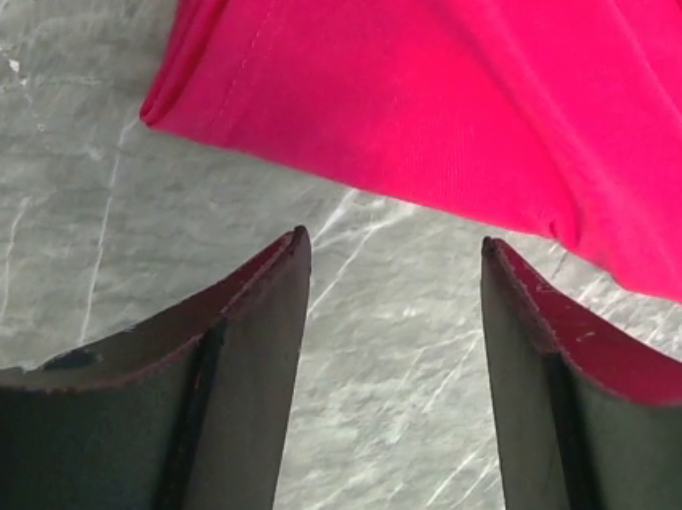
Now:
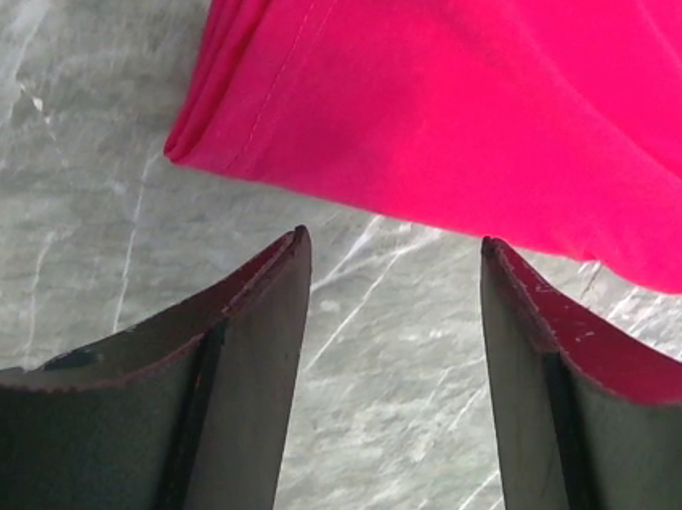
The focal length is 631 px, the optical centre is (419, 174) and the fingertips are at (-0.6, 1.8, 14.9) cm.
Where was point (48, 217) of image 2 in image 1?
[24, 182]
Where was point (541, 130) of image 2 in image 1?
[510, 110]
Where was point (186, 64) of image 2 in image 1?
[163, 30]
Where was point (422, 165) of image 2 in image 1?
[396, 140]
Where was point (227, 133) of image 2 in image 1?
[201, 101]
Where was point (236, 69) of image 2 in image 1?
[211, 36]
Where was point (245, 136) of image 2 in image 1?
[219, 104]
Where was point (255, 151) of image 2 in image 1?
[230, 120]
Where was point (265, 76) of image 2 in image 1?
[239, 44]
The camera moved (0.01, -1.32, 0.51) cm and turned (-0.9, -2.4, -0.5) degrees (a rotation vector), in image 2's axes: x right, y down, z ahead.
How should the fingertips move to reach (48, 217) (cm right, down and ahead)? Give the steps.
Match in image 1: (24, 182)
Lens distortion: small
With the camera's turn undone = (24, 182) rotated by (0.9, 2.4, 0.5) degrees = (60, 169)
Shift in y = 169 - 217 = -48 px
Pixels from centre = 169 - 174 = -5 px
Depth = (focal length × move down - pixels from centre × move ahead) / shift = (631 × (-1.32) - (-5) × 0.51) / (-48) = (-832.92 - (-2.55)) / (-48) = -830.37 / (-48) = 17.3 cm
Right of the camera = (x - centre x) × depth / focal length = (48 - 419) × 17.3 / 631 = -10.2 cm
Down from the camera = (y - centre y) × depth / focal length = (217 - 174) × 17.3 / 631 = 1.2 cm
Offset = (right, down, depth) - fingertips = (-10.2, 1.2, 17.3) - (-0.6, 1.8, 14.9) = (-9.6, -0.6, 2.4) cm
Between the fingers? no
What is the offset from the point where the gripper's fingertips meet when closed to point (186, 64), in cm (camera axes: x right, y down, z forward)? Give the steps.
Match in image 1: (163, 30)
Lens distortion: small
With the camera's turn undone = (163, 30) rotated by (0.9, 2.4, 0.5) degrees = (194, 20)
Shift in y = 20 - 64 = -44 px
Pixels from centre = 20 - 174 = -154 px
Depth = (focal length × move down - pixels from centre × move ahead) / shift = (631 × (-1.32) - (-154) × 0.51) / (-44) = (-832.92 - (-78.54)) / (-44) = -754.38 / (-44) = 17.1 cm
Right of the camera = (x - centre x) × depth / focal length = (186 - 419) × 17.1 / 631 = -6.3 cm
Down from the camera = (y - centre y) × depth / focal length = (64 - 174) × 17.1 / 631 = -3.0 cm
Offset = (right, down, depth) - fingertips = (-6.3, -3.0, 17.1) - (-0.6, 1.8, 14.9) = (-5.7, -4.8, 2.2) cm
Between the fingers? no
